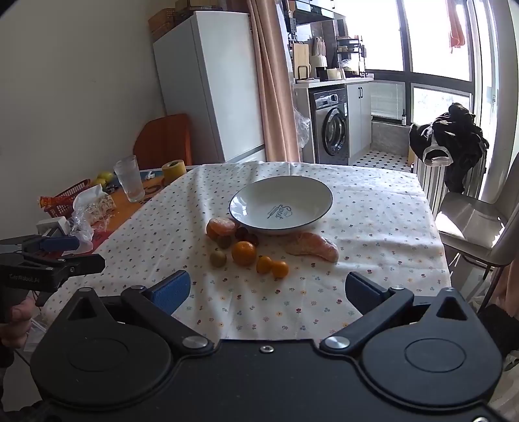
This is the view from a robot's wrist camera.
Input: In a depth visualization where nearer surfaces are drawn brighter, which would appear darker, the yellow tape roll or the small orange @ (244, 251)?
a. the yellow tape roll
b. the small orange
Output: a
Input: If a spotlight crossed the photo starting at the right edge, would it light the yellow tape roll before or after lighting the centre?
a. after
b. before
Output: a
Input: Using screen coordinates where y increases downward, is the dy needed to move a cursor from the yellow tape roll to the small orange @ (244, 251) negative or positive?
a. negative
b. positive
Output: b
